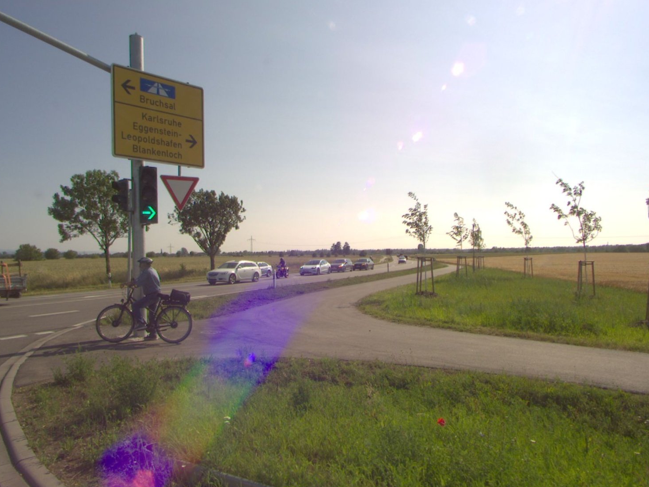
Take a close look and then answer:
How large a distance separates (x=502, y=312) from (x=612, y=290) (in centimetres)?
1596

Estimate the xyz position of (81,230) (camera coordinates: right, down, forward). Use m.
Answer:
(-22.27, -1.21, 38.89)

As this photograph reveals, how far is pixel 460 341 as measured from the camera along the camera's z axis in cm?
955

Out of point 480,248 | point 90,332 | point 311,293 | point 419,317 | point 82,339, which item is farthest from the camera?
point 480,248

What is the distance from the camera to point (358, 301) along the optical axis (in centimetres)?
1834

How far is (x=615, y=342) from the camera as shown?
9839mm

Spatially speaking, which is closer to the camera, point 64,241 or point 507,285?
point 507,285

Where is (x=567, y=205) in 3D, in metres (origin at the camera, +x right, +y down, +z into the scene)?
(11.88, -1.78, 21.85)

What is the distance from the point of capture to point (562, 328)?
10.7 metres

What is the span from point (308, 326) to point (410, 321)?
316 cm

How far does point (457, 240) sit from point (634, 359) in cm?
2566

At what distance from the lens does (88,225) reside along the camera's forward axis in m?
35.3

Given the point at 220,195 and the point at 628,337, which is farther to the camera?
the point at 220,195

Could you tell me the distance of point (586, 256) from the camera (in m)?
21.9

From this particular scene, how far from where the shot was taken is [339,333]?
10.2 m

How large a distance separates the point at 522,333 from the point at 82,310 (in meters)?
12.8

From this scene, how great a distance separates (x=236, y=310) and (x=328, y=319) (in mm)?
3733

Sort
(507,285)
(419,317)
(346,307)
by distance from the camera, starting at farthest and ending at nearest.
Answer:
(507,285) > (346,307) > (419,317)

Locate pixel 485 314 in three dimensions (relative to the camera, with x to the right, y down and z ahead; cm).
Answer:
(457, 196, 1253)

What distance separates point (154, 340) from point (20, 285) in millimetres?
11867

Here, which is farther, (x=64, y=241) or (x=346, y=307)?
(x=64, y=241)

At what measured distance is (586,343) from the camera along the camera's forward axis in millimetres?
9531

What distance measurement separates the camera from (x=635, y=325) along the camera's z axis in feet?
42.1
